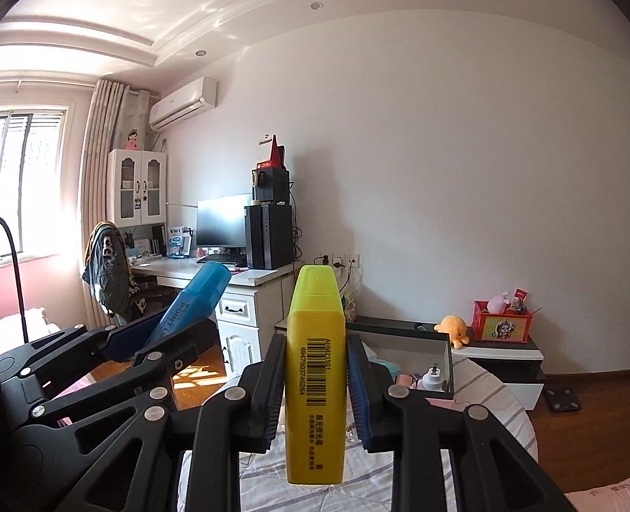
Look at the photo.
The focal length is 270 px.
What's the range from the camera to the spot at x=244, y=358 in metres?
Roughly 1.38 m.
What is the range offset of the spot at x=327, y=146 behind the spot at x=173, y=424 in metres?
Roughly 1.56 m.
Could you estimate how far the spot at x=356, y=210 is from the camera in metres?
Roughly 1.59 m.
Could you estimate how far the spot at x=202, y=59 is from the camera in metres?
Roughly 1.83 m.
